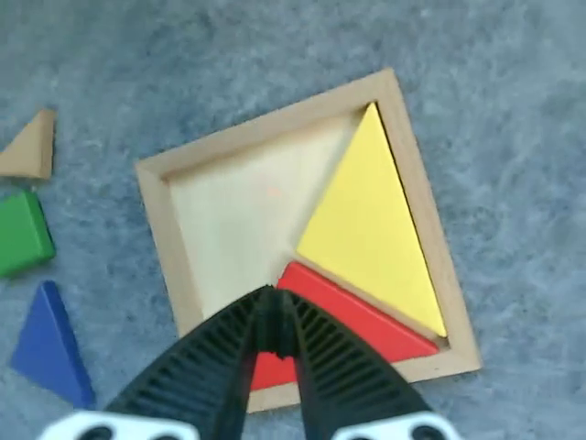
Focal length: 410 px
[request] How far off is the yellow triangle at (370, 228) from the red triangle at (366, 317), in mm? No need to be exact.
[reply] 36
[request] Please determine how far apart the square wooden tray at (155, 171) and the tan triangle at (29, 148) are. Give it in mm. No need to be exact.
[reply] 67
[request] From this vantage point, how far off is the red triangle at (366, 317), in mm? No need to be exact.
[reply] 166
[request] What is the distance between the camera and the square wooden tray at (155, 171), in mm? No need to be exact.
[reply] 189
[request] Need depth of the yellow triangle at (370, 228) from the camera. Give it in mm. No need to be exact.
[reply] 166
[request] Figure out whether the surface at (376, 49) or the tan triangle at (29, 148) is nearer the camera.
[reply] surface at (376, 49)
